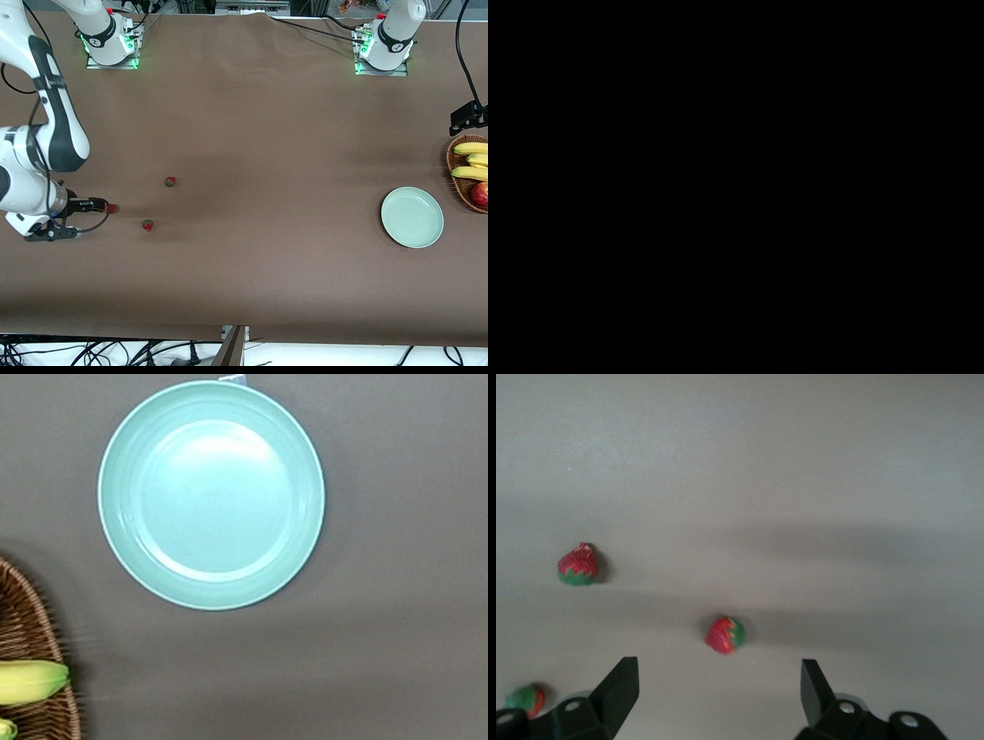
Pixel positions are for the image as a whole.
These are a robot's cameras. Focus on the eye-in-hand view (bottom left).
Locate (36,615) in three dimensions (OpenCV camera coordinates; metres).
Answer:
(-0.182, 0.053, 0.547)

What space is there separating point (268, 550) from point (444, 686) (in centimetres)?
21.4

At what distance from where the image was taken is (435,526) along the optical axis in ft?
1.797

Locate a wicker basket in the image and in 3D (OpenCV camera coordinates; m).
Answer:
(36, 635), at (-0.185, 0.072, 0.554)

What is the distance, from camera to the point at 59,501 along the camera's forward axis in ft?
1.864

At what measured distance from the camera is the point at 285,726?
1.888ft

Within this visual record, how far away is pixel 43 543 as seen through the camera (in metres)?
0.573

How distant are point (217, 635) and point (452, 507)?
0.248m

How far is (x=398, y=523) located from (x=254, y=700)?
0.215 metres

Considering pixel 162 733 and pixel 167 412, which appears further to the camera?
pixel 162 733

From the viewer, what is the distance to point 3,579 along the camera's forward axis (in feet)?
1.800

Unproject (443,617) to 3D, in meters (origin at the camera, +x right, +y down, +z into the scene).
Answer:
(0.188, 0.057, 0.555)

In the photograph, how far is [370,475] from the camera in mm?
547

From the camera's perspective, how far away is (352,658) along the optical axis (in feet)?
1.852

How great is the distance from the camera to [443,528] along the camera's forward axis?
547 millimetres

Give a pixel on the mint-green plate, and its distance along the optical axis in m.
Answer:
(210, 493), 0.553 m

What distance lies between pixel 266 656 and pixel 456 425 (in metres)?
0.273
